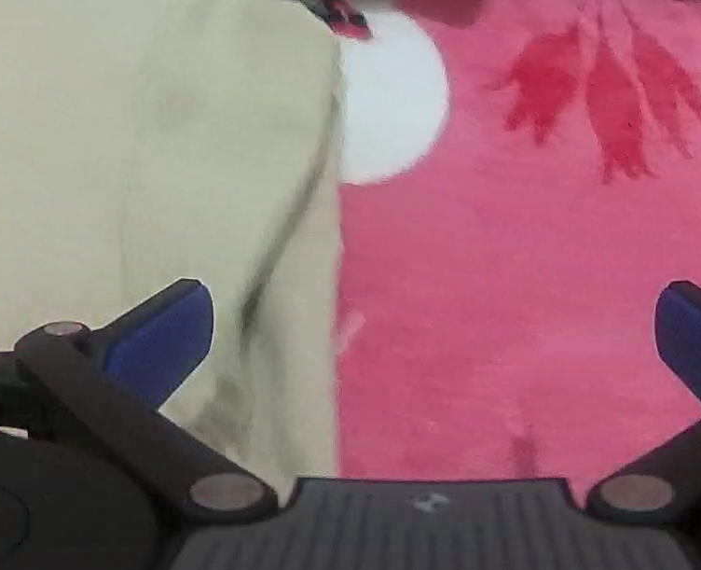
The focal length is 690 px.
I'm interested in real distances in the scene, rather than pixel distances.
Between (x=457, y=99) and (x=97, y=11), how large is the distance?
0.576 feet

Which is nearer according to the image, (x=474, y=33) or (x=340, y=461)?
(x=340, y=461)

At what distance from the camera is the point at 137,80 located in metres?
0.279

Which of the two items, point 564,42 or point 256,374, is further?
point 564,42

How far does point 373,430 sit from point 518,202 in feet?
0.374

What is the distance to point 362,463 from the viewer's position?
0.244 metres

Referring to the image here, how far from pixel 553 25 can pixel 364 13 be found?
9.7 cm

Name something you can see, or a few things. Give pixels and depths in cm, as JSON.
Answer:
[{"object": "garment", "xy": [64, 158], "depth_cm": 27.5}]

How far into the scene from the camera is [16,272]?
25.4 cm

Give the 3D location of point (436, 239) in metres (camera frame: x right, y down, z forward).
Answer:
(0.035, -0.018, 0.278)

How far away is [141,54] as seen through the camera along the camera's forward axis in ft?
0.931

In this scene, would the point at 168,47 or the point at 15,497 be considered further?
the point at 168,47

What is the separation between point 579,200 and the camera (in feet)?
0.947

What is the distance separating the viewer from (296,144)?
25.6cm

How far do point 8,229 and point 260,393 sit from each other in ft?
0.418

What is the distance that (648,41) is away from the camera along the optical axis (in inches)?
12.68

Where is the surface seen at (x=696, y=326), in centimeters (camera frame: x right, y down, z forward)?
(6.0, 0.9, 11.1)

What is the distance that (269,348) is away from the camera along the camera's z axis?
227 mm
